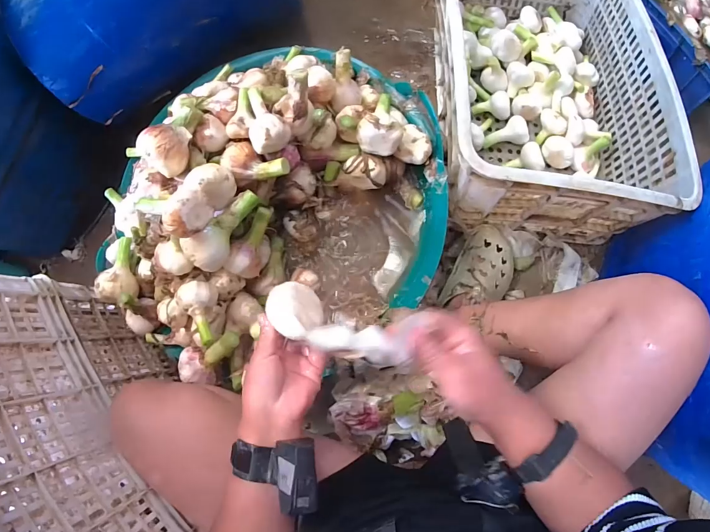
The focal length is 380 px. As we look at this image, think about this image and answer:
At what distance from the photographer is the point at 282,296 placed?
0.361m

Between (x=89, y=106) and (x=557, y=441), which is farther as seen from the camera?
(x=89, y=106)

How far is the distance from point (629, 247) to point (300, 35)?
819 mm

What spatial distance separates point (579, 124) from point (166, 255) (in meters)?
0.736

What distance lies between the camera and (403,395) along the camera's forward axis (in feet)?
1.872

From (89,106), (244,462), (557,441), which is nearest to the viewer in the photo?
(557,441)

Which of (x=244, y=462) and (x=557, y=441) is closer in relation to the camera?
(x=557, y=441)

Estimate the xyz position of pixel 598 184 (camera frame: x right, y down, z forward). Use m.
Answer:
(0.285, -0.095, 0.374)

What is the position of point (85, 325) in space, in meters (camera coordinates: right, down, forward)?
(-0.456, 0.100, 0.528)

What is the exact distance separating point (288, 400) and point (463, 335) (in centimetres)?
17.1

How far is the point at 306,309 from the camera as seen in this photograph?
0.363m

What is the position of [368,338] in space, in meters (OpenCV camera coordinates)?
(0.011, 0.058, 0.302)

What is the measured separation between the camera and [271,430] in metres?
0.320

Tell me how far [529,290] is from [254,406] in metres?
0.534

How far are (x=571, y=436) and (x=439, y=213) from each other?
34.0 centimetres

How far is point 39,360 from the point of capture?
1.205ft

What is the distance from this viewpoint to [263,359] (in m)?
0.353

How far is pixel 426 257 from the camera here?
1.721 ft

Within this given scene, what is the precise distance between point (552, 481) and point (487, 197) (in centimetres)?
36.0

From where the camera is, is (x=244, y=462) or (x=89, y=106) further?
(x=89, y=106)

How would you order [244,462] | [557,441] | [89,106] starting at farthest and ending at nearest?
[89,106] > [244,462] > [557,441]

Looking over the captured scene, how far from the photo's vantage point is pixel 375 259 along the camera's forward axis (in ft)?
1.842

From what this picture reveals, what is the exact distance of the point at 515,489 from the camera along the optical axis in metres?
0.278
